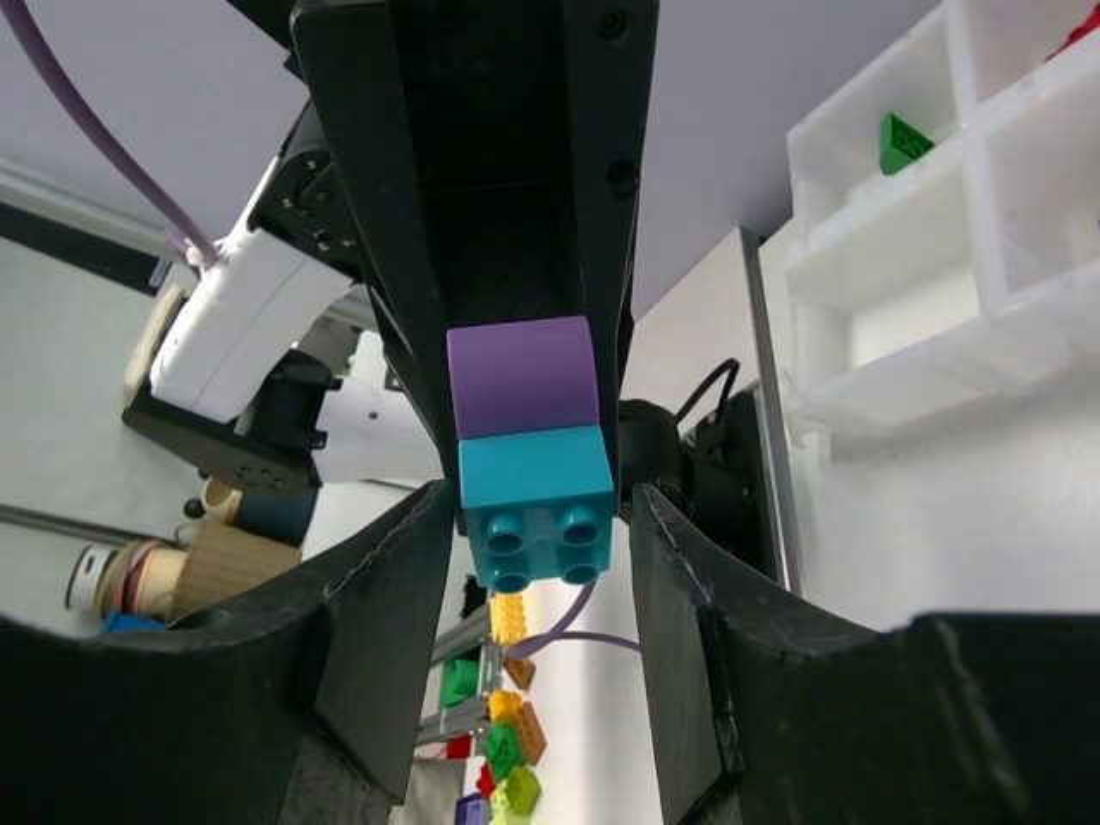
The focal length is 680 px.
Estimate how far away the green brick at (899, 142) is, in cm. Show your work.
Real span ≈ 3.9 cm
Edge pixels: (882, 168), (912, 126)
Span in pixels = √((912 − 882)² + (168 − 126)²) = 52 px
Distance = focal length × real span ÷ span in pixels = 680 × 3.9 ÷ 52 = 51.0 cm
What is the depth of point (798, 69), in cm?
54.7
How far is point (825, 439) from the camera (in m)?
0.497
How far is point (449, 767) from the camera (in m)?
1.040
